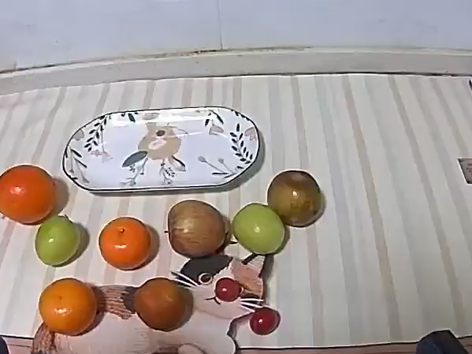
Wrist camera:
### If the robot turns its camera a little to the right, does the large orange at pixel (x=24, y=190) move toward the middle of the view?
No.

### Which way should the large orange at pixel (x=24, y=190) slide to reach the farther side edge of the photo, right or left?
Right.

